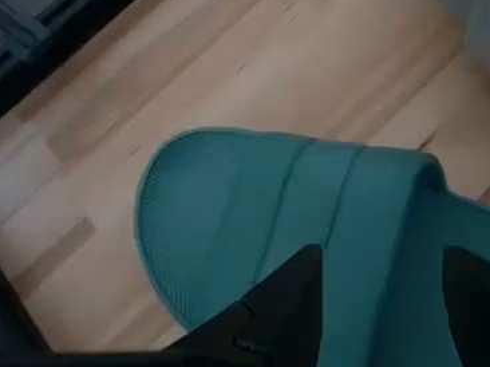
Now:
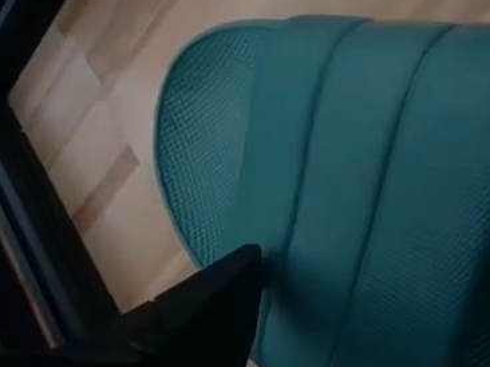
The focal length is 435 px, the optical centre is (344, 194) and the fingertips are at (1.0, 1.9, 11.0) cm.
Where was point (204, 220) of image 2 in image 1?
[176, 274]
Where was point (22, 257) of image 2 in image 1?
out of view
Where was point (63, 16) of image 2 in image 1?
[24, 107]
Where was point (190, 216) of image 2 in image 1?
[165, 269]
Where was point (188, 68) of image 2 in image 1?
[172, 157]
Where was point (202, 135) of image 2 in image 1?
[180, 209]
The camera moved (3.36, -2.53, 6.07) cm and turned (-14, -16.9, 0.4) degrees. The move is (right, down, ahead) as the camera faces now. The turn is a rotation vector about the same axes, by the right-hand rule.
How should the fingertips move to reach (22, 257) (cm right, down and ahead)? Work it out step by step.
In image 1: out of view, so can't triangulate
Estimated depth ≈ 20.7 cm
Right of the camera ≈ -15.6 cm
Down from the camera ≈ 3.1 cm
From the fingertips = (right, down, depth) - fingertips = (-15.6, 3.1, 20.7) - (1.0, 1.9, 11.0) = (-16.6, 1.2, 9.7) cm
Between the fingers? no
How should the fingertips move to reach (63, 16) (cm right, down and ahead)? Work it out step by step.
In image 1: (24, 107)
Lens distortion: small
Corrected for the turn = (24, 107) rotated by (14, 16.9, -0.4) degrees = (175, 13)
Shift in x = 175 - 63 = 112 px
Pixels from centre = 175 - 344 = -169 px
Depth = (focal length · move right - pixels from centre · move ahead) / shift = (435 · 3.36 - (-169) · 6.07) / 112 = (1461.6 - (-1025.83)) / 112 = 2487.43 / 112 = 22.2 cm
Right of the camera ≈ -14.5 cm
Down from the camera ≈ -9.2 cm
From the fingertips = (right, down, depth) - fingertips = (-14.5, -9.2, 22.2) - (1.0, 1.9, 11.0) = (-15.5, -11.1, 11.2) cm
Between the fingers? no
